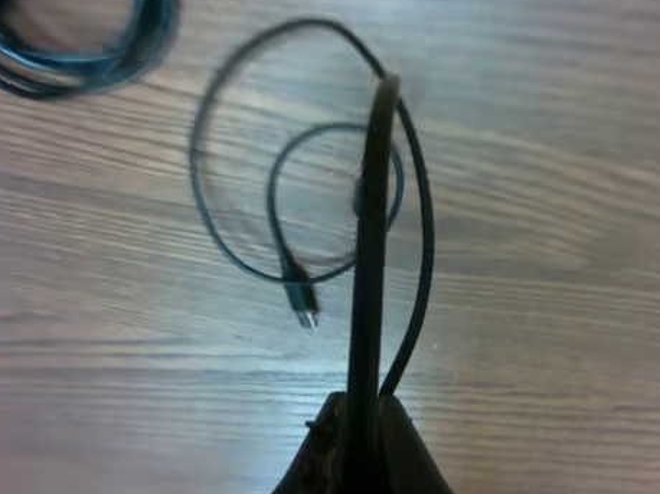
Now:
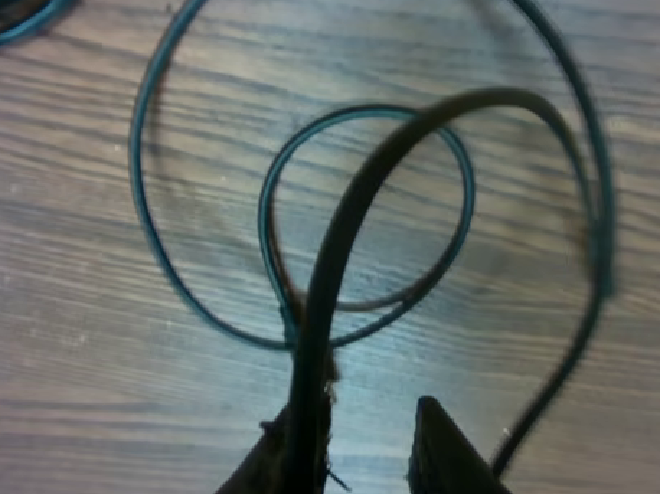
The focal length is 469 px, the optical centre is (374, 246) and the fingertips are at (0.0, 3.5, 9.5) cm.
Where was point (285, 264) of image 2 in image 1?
[282, 228]
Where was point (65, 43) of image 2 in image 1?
[147, 87]
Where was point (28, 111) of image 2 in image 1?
[116, 129]
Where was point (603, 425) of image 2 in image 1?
[500, 339]
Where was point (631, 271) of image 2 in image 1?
[505, 228]
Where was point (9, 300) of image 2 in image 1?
[85, 261]
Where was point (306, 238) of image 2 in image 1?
[297, 210]
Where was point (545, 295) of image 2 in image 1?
[454, 246]
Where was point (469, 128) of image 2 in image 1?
[396, 137]
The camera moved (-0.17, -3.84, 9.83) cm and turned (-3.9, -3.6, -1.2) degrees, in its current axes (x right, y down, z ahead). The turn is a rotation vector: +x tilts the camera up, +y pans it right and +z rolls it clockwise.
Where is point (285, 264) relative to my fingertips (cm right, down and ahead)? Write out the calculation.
Match in image 1: (282, 228)
Lens distortion: small
With the camera's turn undone = (282, 228) rotated by (3.9, 3.6, 1.2) degrees = (313, 195)
Disparity in y = 195 - 264 = -69 px
Pixels from centre = 195 - 246 = -51 px
Depth = (focal length × move down - pixels from centre × move ahead) / disparity = (469 × (-3.84) - (-51) × 9.83) / (-69) = (-1800.96 - (-501.33)) / (-69) = -1299.63 / (-69) = 18.8 cm
Right of the camera = (x - centre x) × depth / focal length = (285 - 374) × 18.8 / 469 = -3.6 cm
Down from the camera = (y - centre y) × depth / focal length = (264 - 246) × 18.8 / 469 = 0.7 cm
From the fingertips = (right, down, depth) - fingertips = (-3.6, 0.7, 18.8) - (0.0, 3.5, 9.5) = (-3.6, -2.8, 9.3) cm
Between the fingers? no
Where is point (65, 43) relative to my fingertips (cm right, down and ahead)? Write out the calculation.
Match in image 1: (147, 87)
Lens distortion: small
With the camera's turn undone = (147, 87) rotated by (3.9, 3.6, 1.2) degrees = (181, 51)
Disparity in x = 181 - 65 = 116 px
Pixels from centre = 181 - 374 = -193 px
Depth = (focal length × move right - pixels from centre × move ahead) / disparity = (469 × (-0.17) - (-193) × 9.83) / 116 = (-79.73 - (-1897.19)) / 116 = 1817.46 / 116 = 15.7 cm
Right of the camera ≈ -10.5 cm
Down from the camera ≈ -6.9 cm
From the fingertips = (right, down, depth) - fingertips = (-10.5, -6.9, 15.7) - (0.0, 3.5, 9.5) = (-10.5, -10.4, 6.2) cm
Between the fingers? no
